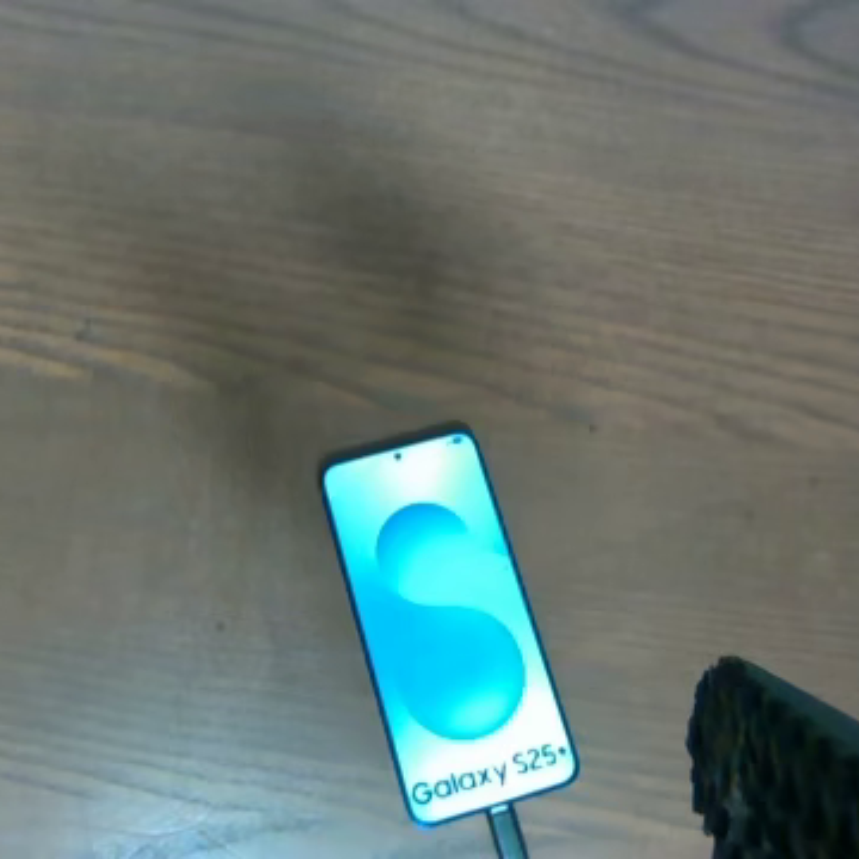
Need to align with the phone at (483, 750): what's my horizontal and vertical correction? 0.065 m right / 0.189 m down
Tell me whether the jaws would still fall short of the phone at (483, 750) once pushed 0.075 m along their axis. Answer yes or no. yes
